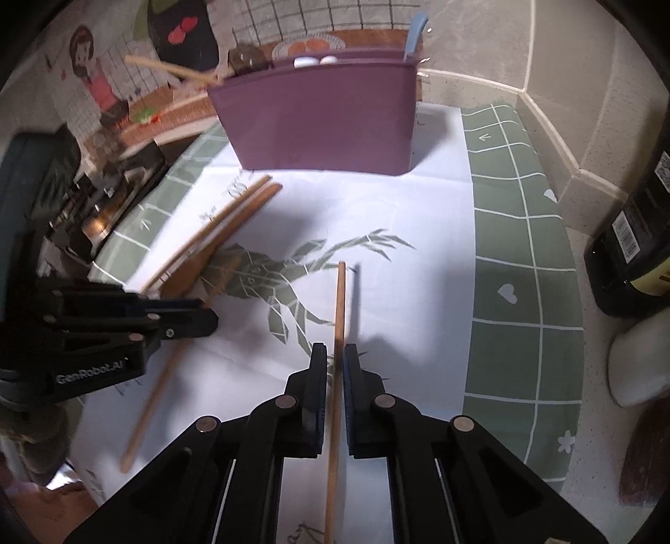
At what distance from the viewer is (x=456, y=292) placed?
15.0 cm

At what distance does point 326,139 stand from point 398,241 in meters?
0.107

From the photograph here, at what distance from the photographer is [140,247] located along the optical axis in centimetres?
22.0

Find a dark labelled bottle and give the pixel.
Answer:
(636,251)

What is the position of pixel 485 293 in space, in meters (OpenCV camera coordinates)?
(0.097, 0.006, 0.145)

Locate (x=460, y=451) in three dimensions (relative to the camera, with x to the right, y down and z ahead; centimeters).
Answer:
(3.5, 4.7, 5.4)

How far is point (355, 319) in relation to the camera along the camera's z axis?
15.3 cm

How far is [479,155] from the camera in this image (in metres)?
0.209

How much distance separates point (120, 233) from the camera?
0.734ft

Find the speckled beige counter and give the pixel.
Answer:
(594, 440)

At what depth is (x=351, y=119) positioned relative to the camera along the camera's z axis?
17.1 cm

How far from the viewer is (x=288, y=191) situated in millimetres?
222

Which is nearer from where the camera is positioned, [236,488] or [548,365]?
[236,488]

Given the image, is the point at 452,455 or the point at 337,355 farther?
the point at 337,355

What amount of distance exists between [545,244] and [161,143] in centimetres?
63.3

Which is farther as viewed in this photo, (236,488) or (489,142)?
(489,142)

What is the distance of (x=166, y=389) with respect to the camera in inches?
5.72

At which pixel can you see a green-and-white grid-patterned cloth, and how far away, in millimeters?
(523,260), 148 millimeters

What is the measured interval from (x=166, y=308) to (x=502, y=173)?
0.952 feet

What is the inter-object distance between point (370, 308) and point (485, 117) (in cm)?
28.8
